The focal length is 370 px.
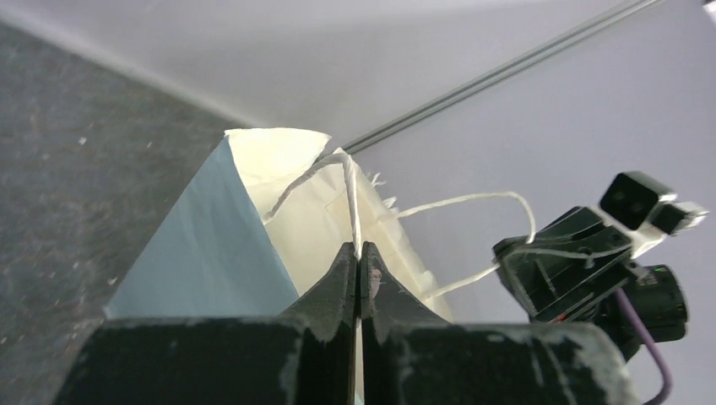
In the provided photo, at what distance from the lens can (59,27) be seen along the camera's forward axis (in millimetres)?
527

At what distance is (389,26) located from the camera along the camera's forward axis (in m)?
0.70

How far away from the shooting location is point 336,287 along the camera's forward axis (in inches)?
3.77

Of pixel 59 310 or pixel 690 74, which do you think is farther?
pixel 690 74

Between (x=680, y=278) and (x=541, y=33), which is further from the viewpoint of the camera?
(x=541, y=33)

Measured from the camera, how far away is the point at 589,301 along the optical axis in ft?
0.97

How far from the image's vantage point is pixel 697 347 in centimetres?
65.9

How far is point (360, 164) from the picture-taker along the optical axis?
1.08 metres

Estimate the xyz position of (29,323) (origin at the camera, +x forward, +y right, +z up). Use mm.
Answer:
(390, -361, -129)

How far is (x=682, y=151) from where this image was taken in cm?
71.8

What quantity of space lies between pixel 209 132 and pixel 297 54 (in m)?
0.23

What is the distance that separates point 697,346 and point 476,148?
575 mm

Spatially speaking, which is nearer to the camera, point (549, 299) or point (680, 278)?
point (549, 299)

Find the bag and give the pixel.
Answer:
(212,249)

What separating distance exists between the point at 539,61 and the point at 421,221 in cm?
48.6

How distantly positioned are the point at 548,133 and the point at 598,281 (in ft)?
2.08

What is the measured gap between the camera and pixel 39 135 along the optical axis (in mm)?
463

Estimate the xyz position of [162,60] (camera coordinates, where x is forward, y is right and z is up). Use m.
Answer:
(0.633, -0.352, 0.251)
